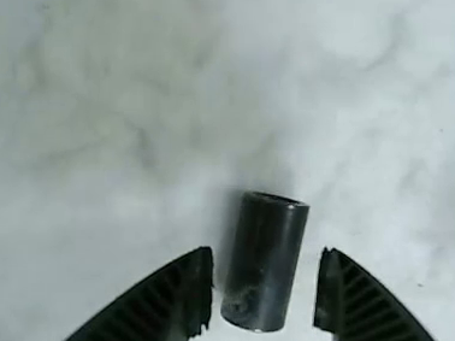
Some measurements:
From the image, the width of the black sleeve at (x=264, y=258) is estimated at 0.017 m.
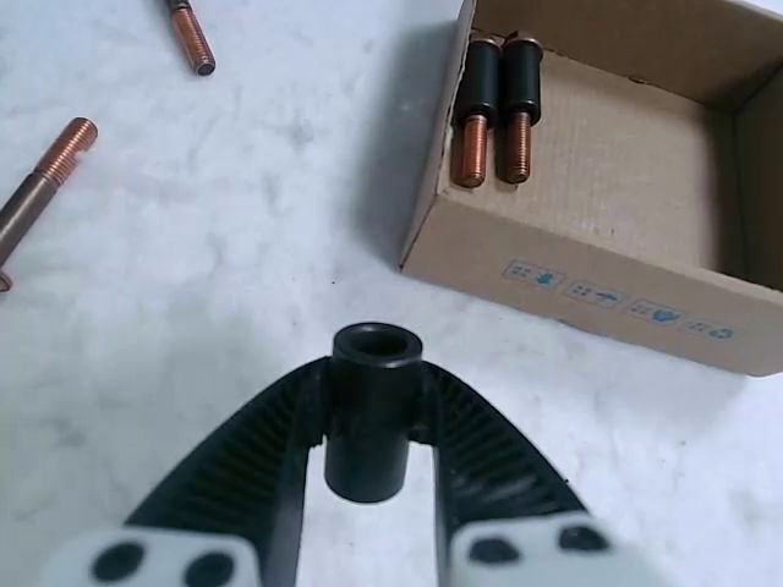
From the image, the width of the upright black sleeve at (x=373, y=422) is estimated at 0.020 m.
